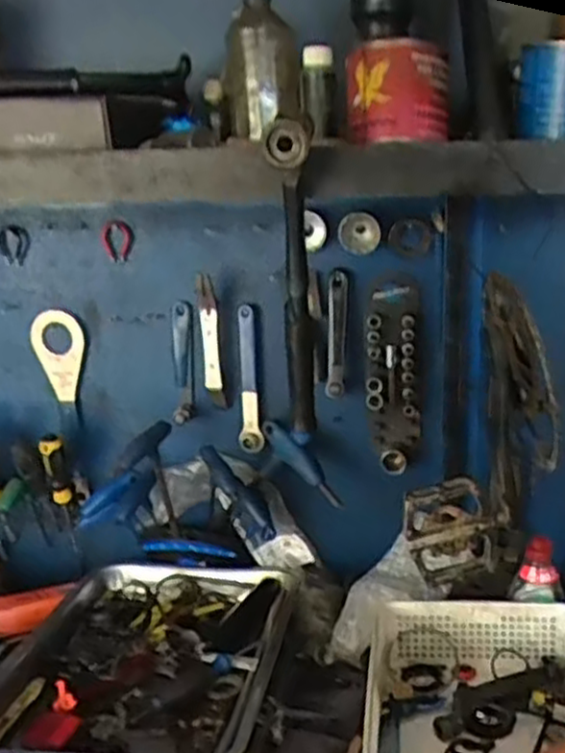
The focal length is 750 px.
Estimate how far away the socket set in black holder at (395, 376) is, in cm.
99.2
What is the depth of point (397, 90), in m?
0.721
